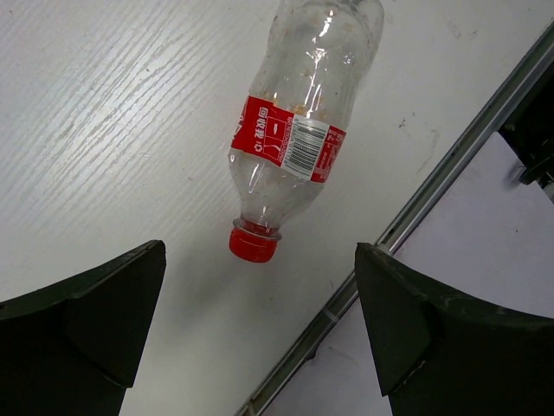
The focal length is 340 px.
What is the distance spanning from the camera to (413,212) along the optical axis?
25.6 cm

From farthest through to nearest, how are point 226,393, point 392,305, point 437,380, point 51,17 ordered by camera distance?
1. point 226,393
2. point 51,17
3. point 392,305
4. point 437,380

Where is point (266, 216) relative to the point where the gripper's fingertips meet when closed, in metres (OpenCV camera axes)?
(0.003, -0.014, 0.052)

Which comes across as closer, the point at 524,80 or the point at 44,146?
the point at 44,146

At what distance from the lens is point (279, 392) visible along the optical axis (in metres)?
0.251

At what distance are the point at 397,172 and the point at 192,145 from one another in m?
0.148

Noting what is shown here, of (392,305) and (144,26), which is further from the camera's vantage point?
(144,26)

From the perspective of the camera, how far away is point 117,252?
0.716 feet

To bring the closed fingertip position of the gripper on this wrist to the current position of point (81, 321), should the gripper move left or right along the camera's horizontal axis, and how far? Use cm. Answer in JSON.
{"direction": "left", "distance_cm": 4.3}

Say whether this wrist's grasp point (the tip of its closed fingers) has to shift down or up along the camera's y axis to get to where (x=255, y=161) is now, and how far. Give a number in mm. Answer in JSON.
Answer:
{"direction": "up", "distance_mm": 45}

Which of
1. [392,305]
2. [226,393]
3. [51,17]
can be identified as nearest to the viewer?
[392,305]

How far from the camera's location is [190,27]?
210mm

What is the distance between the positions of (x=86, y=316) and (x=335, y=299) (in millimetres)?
195

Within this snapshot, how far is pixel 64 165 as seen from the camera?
20.6 cm

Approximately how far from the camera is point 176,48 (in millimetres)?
210

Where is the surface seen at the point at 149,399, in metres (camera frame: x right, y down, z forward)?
(-0.085, 0.132, 0.235)

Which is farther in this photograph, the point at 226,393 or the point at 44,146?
the point at 226,393

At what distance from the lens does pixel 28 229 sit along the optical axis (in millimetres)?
206

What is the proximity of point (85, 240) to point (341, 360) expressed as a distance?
0.658 ft

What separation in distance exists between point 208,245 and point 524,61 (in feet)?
0.910

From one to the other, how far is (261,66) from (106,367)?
0.192m

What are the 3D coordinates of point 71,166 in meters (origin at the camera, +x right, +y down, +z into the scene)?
(-0.122, -0.027, 0.207)

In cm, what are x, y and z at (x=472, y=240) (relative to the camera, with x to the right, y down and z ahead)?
(15.9, 2.3, 26.6)

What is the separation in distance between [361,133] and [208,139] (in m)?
0.107

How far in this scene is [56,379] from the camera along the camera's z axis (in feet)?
0.254

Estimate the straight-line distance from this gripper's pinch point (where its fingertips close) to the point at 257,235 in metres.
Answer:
0.055

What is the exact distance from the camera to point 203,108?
0.218 metres
